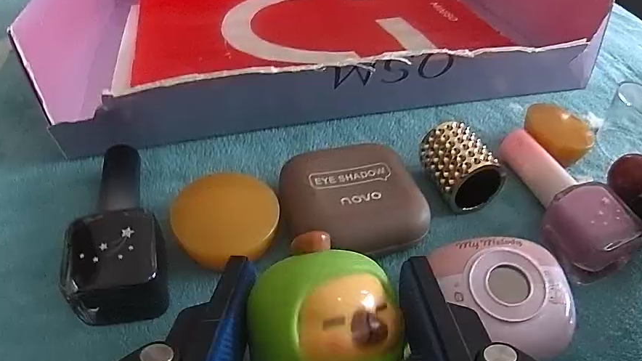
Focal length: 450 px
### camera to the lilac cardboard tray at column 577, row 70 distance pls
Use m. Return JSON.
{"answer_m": 0.238}

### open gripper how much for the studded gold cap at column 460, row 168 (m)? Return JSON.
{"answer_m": 0.025}

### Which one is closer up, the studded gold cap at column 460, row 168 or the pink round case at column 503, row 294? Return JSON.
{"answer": "pink round case"}

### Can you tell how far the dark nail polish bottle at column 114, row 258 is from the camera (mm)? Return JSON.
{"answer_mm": 125}

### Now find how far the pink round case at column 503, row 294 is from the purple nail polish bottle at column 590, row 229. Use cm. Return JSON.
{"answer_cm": 5.5}

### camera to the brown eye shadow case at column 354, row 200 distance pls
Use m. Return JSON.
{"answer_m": 0.152}

